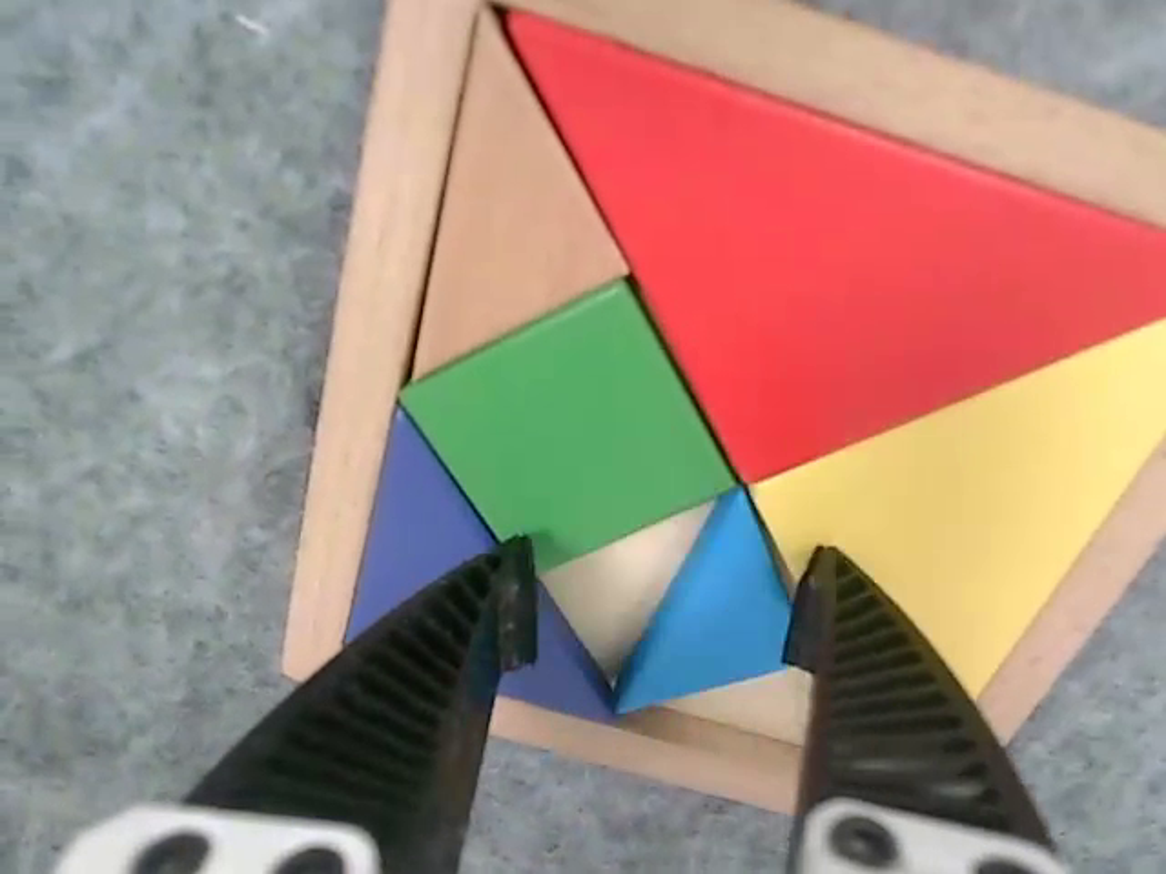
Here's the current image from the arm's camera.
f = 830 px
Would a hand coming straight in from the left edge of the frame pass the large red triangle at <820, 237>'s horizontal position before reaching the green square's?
no
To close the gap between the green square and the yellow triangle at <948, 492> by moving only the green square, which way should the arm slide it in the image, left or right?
right
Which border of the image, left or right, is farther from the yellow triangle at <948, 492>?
left
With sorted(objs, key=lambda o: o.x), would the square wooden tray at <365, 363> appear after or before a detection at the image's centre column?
before
